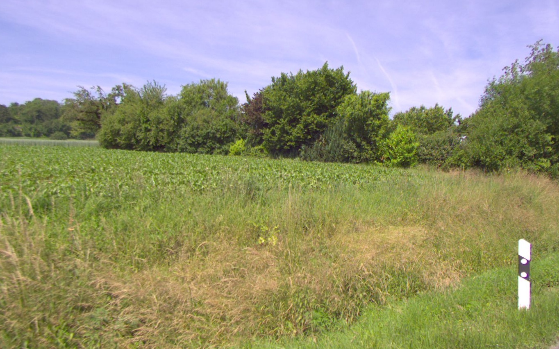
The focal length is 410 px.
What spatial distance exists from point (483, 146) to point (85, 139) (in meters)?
49.7

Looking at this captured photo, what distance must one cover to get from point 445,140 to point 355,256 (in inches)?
862

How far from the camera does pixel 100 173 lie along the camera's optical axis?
11.5m

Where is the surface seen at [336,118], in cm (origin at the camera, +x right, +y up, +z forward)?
(420, 399, 3047)

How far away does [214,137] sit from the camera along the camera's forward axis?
34464 mm

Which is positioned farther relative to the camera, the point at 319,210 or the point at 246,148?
the point at 246,148

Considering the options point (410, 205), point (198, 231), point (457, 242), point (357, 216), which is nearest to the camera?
point (198, 231)

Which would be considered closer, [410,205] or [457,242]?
[457,242]

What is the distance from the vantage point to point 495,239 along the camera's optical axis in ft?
32.8

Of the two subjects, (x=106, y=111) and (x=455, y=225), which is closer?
(x=455, y=225)

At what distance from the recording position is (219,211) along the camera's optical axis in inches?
283

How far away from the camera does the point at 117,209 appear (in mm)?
6478

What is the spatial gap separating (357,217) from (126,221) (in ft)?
18.2

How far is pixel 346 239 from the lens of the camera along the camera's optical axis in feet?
27.9

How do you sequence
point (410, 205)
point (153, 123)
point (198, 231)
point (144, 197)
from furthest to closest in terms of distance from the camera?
point (153, 123) → point (410, 205) → point (144, 197) → point (198, 231)

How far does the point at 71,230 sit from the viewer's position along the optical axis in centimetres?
547

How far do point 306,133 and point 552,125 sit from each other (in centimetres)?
1533

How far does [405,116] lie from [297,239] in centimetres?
3618

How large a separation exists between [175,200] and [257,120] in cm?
2600

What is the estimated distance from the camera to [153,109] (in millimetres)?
38303

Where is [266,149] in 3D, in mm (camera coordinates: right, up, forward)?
(-1049, 1889, 32853)

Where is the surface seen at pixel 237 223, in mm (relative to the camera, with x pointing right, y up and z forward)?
(-727, -798, 6890)

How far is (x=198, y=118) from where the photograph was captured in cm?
3521
